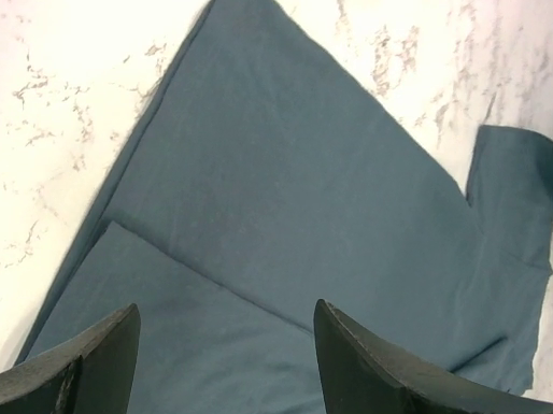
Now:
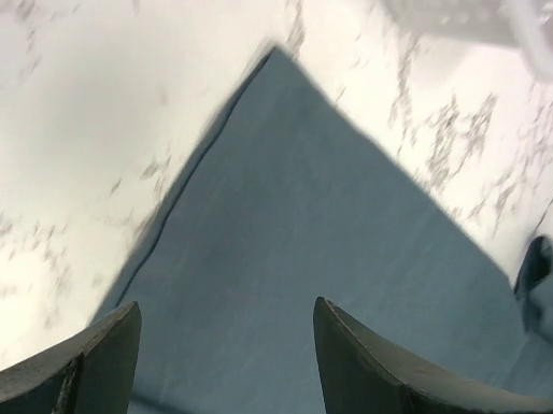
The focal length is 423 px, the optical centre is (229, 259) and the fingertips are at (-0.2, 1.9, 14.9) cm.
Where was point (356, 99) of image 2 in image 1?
[306, 15]
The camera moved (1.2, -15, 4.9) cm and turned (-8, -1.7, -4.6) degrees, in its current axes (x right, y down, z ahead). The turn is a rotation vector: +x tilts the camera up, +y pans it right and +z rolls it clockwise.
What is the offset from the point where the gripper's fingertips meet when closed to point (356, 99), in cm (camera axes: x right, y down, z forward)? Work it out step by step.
Same point in image 1: (306, 15)
Lens distortion: small
Without the rotation = (306, 15) rotated by (8, 1.7, 4.6) degrees = (351, -65)
Disparity in y = -65 - 99 = -164 px
Pixels from centre = -65 - 259 = -324 px
Depth = (focal length · move down - pixels from centre · move ahead) / disparity = (423 · (-15) - (-324) · 4.9) / (-164) = (-6345 - (-1587.6)) / (-164) = -4757.4 / (-164) = 29.0 cm
Right of the camera ≈ 8.8 cm
Down from the camera ≈ -11.1 cm
Offset = (right, down, depth) - fingertips = (8.8, -11.1, 29.0) - (-0.2, 1.9, 14.9) = (9.0, -13.0, 14.1) cm
Is that point where the fingertips would close? no
